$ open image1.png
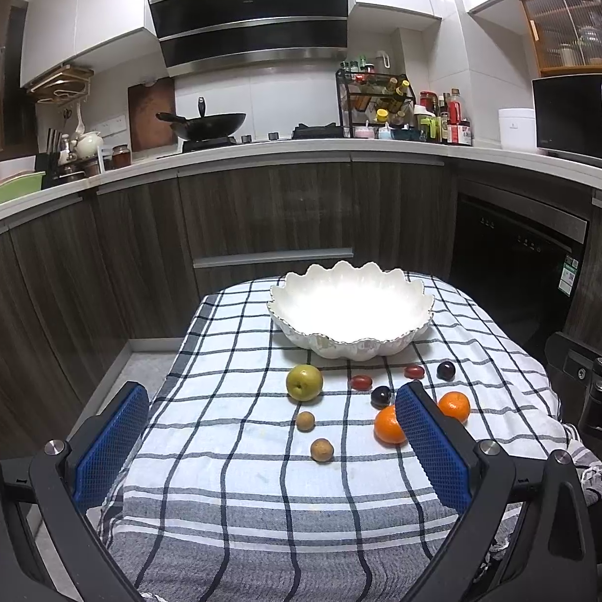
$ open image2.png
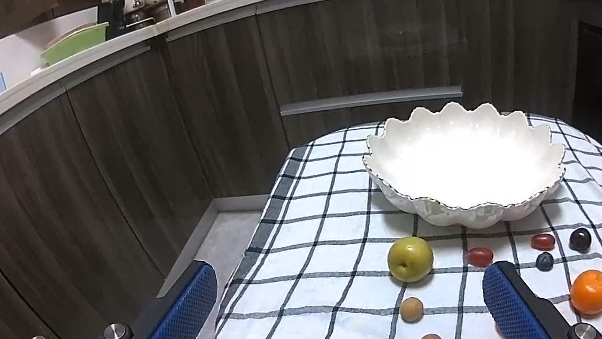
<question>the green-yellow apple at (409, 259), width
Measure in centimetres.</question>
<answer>roughly 4.7 cm</answer>
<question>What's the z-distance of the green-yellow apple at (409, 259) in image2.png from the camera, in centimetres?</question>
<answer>roughly 30.9 cm</answer>
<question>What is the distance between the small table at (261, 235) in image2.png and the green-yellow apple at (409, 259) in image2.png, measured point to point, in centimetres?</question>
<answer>roughly 20.8 cm</answer>
